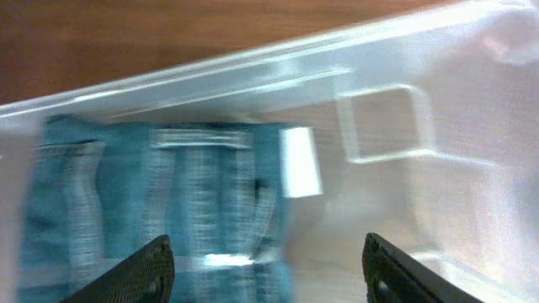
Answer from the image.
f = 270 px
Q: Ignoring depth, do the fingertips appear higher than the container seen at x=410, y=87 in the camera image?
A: no
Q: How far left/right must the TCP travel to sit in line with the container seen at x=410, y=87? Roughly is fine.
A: right 14 cm
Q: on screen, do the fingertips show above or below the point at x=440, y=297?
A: above
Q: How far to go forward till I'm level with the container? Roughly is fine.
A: 20 cm
